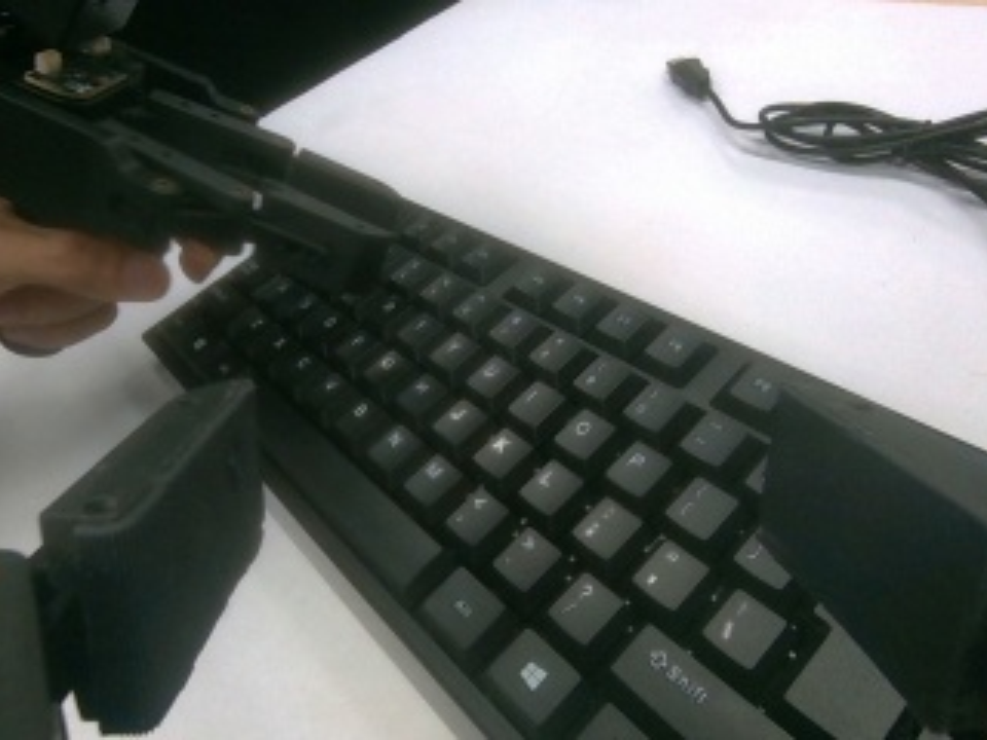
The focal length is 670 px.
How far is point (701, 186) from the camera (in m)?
0.291
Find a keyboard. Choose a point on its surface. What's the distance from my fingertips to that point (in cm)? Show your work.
Where the fingertips would meet: pixel (502, 409), depth ≈ 11.2 cm
Keyboard: pixel (516, 427), depth ≈ 20.1 cm
Forward = object depth − fingertip depth = 20.1 − 11.2 = 8.9 cm
Right of the fingertips ≈ 1.1 cm
Down from the fingertips ≈ 1.1 cm
Total distance = √(forward² + right² + down²) = √(8.9² + 1.1² + 1.1²) = 9.0 cm
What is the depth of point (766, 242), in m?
0.256
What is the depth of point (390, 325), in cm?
24.4
